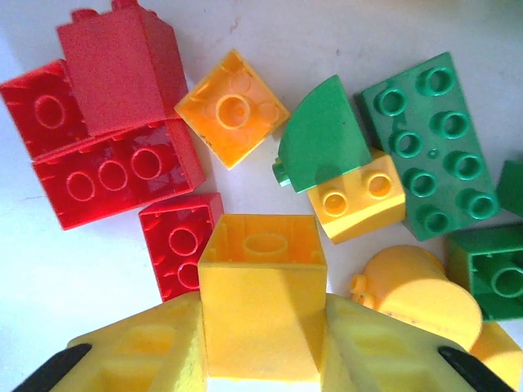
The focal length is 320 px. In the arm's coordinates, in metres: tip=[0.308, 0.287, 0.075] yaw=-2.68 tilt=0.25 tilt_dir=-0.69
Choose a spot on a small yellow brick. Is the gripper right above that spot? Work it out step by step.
Small yellow brick: at (261, 269)
Going straight down, the gripper lands at: (264, 310)
Offset right in the image ≈ 0.000 m
Offset up in the image ≈ 0.019 m
Image right, in the arm's axes = (cos(yaw), sin(yaw)) = (cos(-2.68), sin(-2.68)) = (-0.895, -0.445)
Image up, in the arm's axes = (-sin(yaw), cos(yaw)) = (0.445, -0.895)
Move = offset right · image right + offset up · image up = 0.000 · (-0.895, -0.445) + 0.019 · (0.445, -0.895) = (0.008, -0.017) m
New position = tip + move = (0.308, 0.287) + (0.008, -0.017) = (0.316, 0.270) m
Distance to move = √(0.008² + (-0.017)²) = 0.019 m
Lined up (within 0.02 m)? 0.019 < 0.02, so yes
